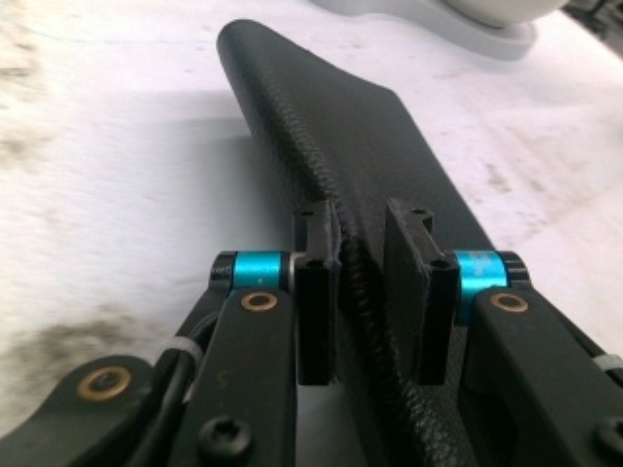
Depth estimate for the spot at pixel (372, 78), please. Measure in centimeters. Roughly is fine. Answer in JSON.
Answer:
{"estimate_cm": 25}
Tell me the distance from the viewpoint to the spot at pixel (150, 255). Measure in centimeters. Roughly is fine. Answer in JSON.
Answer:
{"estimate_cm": 13}
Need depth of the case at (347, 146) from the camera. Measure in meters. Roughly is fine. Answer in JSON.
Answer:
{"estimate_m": 0.15}
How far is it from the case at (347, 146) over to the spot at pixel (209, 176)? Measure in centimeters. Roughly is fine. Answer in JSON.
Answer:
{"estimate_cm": 5}
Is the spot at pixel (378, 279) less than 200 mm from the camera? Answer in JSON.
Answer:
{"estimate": true}
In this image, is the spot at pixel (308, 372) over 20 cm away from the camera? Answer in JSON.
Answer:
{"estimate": false}
